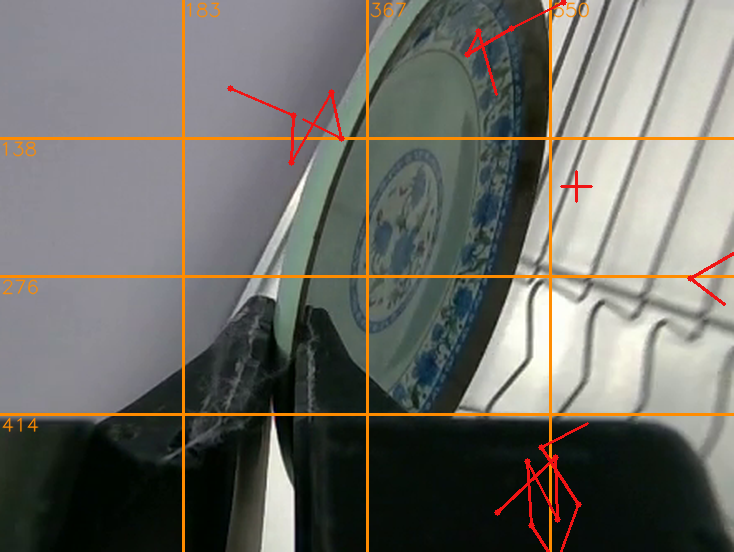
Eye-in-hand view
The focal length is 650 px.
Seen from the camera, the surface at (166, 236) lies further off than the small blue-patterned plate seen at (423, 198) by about 25.6cm.
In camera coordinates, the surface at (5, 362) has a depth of 39.3cm.
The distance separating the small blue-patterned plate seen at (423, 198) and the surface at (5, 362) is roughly 32.1cm.
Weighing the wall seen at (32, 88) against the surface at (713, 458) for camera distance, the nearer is the wall seen at (32, 88).
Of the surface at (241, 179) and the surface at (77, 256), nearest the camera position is the surface at (77, 256).
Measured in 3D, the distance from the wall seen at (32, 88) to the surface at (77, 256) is 11.4cm.
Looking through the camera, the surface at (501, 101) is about 21.4cm away.
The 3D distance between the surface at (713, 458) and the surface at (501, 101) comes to 26.9cm.
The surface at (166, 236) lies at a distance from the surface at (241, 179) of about 7.3cm.
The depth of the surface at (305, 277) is 12.1cm.
